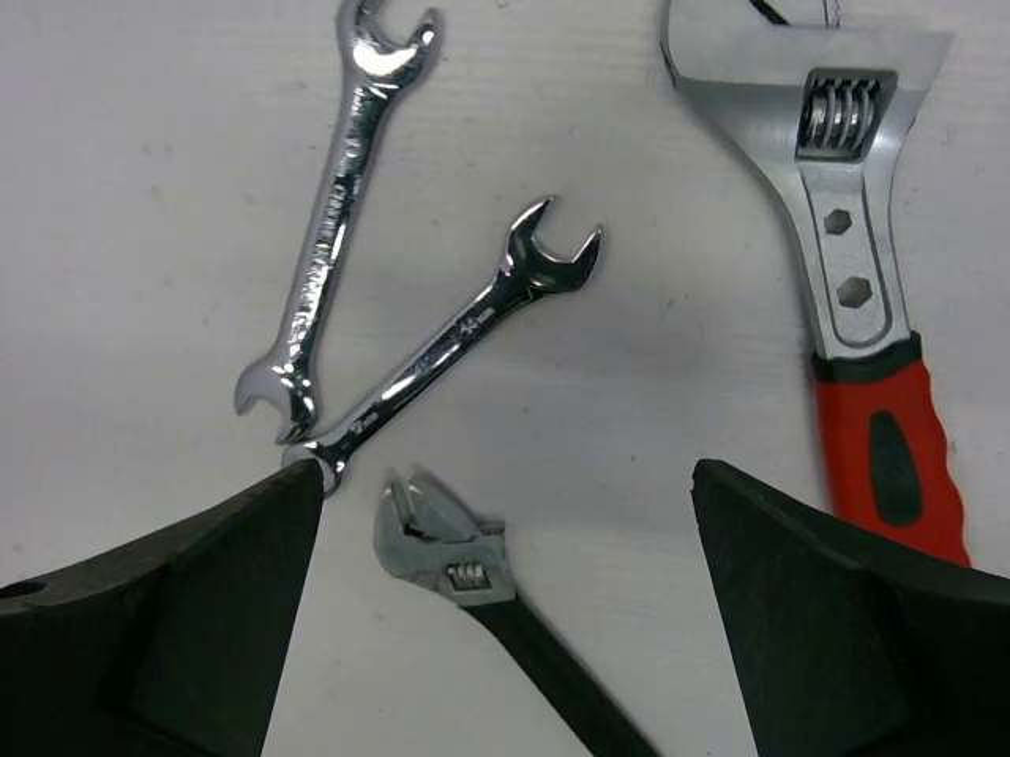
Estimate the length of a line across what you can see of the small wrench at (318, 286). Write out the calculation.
True span ~ 14.4 cm
Edges: (276, 441), (386, 38)
Span in the image = sqrt((386 - 276)**2 + (441 - 38)**2) = 418 px
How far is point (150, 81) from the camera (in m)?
0.194
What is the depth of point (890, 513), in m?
0.191
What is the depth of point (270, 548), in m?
0.119
